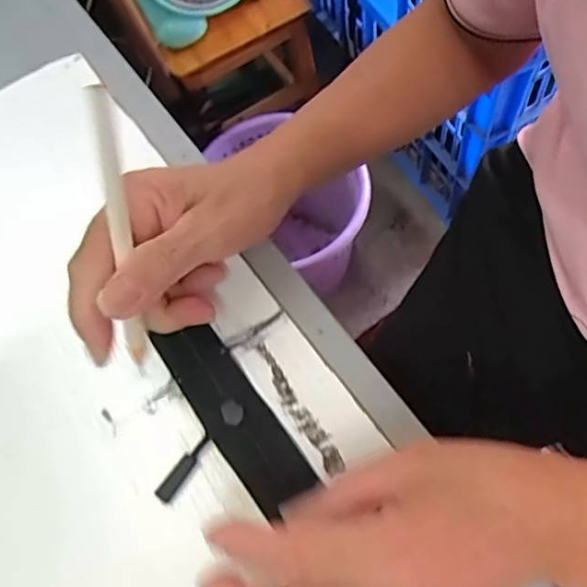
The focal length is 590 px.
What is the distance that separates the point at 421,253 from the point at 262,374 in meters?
0.860

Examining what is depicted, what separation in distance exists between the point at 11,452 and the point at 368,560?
20.3cm

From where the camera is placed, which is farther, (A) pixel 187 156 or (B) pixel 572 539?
(A) pixel 187 156

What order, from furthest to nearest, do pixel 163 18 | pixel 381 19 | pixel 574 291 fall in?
pixel 381 19 → pixel 163 18 → pixel 574 291

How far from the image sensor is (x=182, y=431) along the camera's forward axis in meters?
0.324

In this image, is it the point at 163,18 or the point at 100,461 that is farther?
the point at 163,18

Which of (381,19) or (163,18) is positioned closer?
(163,18)

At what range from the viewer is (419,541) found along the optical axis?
0.227 meters

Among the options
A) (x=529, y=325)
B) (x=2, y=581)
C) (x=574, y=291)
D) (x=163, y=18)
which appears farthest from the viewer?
(x=163, y=18)

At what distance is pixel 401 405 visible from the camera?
1.042ft

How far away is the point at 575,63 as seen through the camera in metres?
0.253

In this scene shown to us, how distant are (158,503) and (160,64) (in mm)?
672

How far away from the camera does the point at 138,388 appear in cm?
33.7

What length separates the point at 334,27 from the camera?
101.1 cm

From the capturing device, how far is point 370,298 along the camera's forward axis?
111.9 cm

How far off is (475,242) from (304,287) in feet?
0.602

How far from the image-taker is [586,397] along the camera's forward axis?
39.0 cm

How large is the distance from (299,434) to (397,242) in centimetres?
86.2

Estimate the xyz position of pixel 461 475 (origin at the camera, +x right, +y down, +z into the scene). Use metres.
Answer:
(0.070, 0.075, 0.246)

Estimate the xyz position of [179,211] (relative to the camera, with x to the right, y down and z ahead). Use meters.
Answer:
(-0.055, -0.041, 0.297)

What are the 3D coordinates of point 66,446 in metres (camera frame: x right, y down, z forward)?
(-0.113, 0.076, 0.331)

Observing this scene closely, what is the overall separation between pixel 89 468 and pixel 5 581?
57mm

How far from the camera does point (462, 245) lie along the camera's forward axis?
1.545 feet
